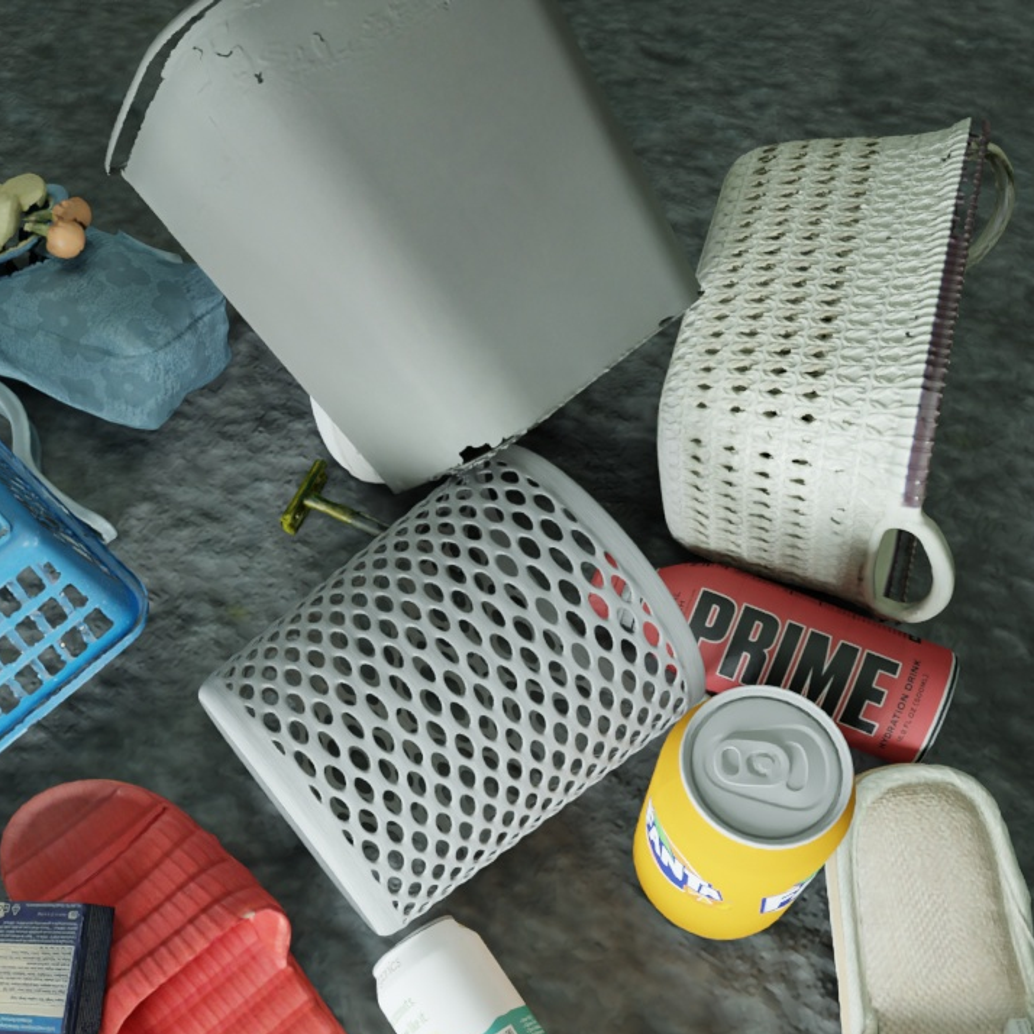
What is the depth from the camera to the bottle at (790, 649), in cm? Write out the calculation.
Edge pixels: (659, 575), (953, 691)
Real size across the line of sight ≈ 15.8 cm
Size in pixels = √((953 − 659)² + (691 − 575)²) = 316 px
Focal length ≈ 1330 px
Distance = focal length × real size ÷ size in pixels = 1330 × 15.8 ÷ 316 = 66.5 cm
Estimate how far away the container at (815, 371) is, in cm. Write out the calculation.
Edge pixels: (964, 119), (888, 620)
Real size across the line of sight ≈ 25.9 cm
Size in pixels = √((964 − 888)² + (620 − 119)²) = 507 px
Distance = focal length × real size ÷ size in pixels = 1330 × 25.9 ÷ 507 = 67.9 cm
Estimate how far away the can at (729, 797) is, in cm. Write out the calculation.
Edge pixels: (742, 686), (742, 938)
Real size across the line of sight ≈ 11.1 cm
Size in pixels = 938 − 686 = 252 px
Distance = focal length × real size ÷ size in pixels = 1330 × 11.1 ÷ 252 = 58.6 cm
